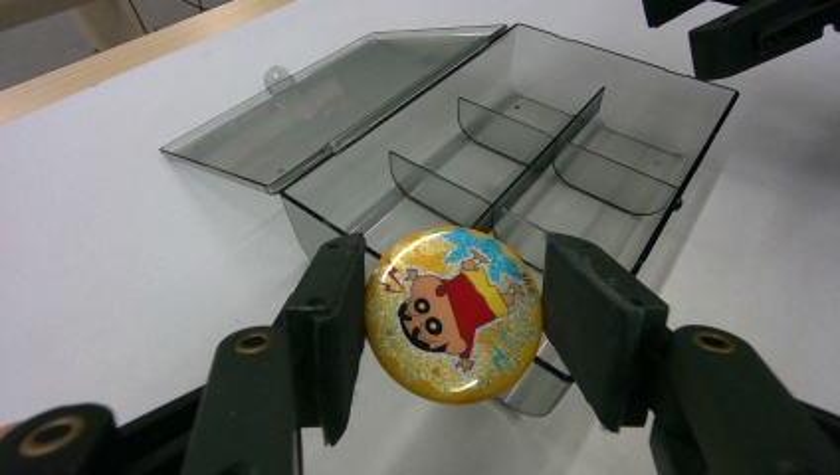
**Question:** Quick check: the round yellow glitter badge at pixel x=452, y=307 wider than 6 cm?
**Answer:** No

